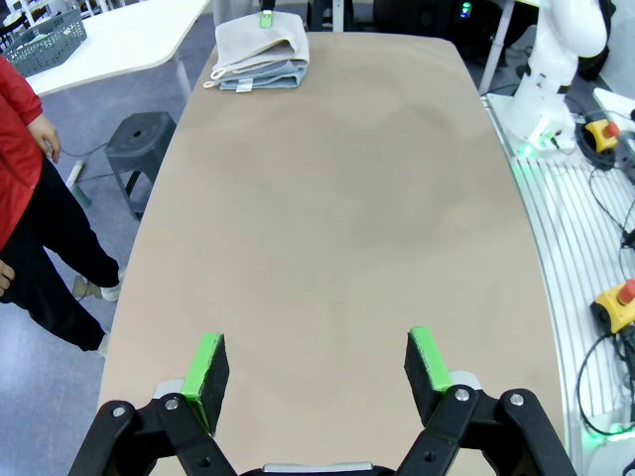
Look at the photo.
camera-to-surface at (x=77, y=131) distance: 79.3 inches
the surface at (x=405, y=428) range from camera: 14.1 inches
farthest of the surface at (x=374, y=363) and the surface at (x=376, y=49): The surface at (x=376, y=49)
the surface at (x=387, y=138) vs the surface at (x=504, y=327) nearer camera: The surface at (x=504, y=327)
